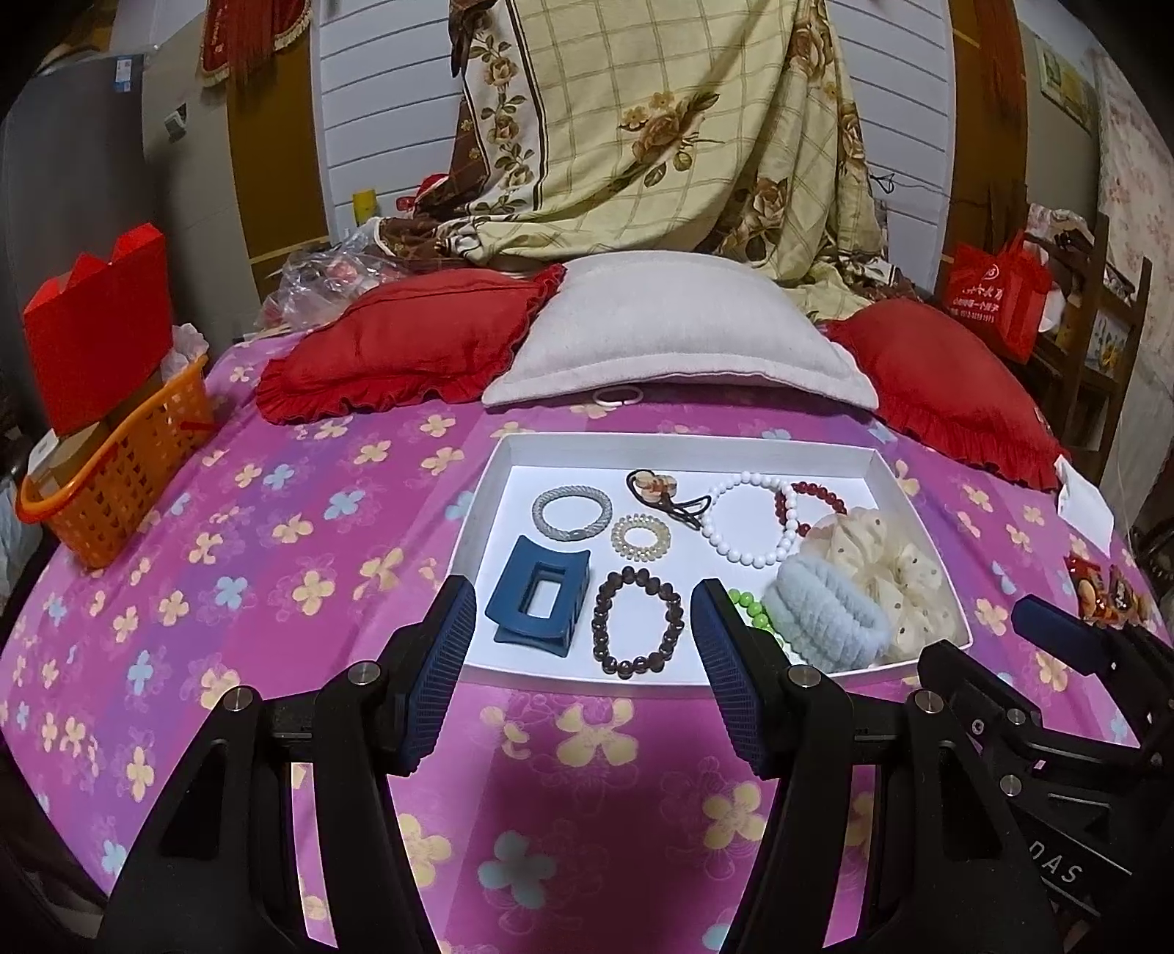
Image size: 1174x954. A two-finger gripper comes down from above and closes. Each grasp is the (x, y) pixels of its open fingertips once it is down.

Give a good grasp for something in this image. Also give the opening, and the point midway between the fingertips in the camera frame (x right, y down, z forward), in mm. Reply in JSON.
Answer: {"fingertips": [[491, 581], [609, 597]], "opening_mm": 77, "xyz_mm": [-20, 68, 279]}

